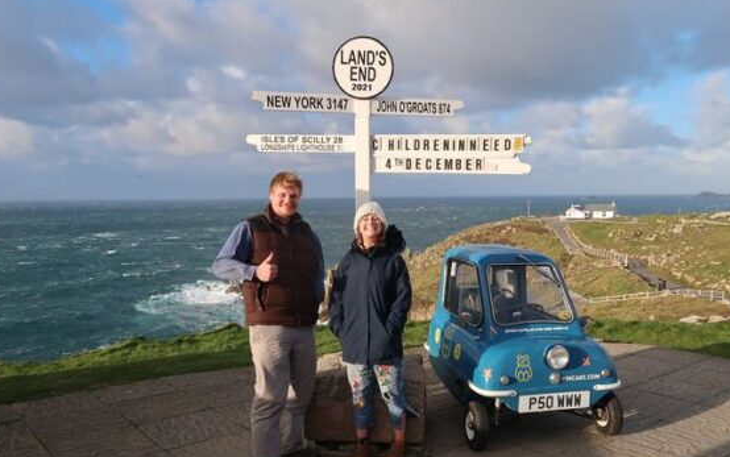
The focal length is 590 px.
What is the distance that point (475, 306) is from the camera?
20.5ft

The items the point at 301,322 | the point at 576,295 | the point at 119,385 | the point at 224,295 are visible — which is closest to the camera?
the point at 301,322

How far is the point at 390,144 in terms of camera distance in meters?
7.95

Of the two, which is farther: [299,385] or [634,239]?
[634,239]

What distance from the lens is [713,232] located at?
5114 centimetres

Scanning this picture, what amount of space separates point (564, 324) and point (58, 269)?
66.1 meters

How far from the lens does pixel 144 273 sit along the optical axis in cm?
5881

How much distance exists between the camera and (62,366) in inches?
396

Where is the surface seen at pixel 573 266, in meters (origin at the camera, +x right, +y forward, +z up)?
(16.69, 46.26, -3.06)

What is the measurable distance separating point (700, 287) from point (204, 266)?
156ft

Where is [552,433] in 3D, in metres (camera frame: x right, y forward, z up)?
(1.94, 5.92, -2.12)

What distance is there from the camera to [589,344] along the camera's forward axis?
18.6ft

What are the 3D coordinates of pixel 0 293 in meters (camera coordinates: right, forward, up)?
(-29.63, 48.21, -5.28)

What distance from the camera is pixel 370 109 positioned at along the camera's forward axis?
26.2 ft

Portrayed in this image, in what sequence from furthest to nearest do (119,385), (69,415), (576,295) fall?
(576,295)
(119,385)
(69,415)

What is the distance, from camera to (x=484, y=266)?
20.0 ft

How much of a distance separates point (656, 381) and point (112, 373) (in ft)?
24.9

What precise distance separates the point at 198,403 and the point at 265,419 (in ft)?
8.40

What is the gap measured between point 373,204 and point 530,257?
2122 millimetres

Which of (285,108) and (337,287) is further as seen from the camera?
(285,108)

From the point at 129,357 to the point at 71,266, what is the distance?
60.6 metres

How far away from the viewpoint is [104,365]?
9.20m

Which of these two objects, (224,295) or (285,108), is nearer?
(285,108)
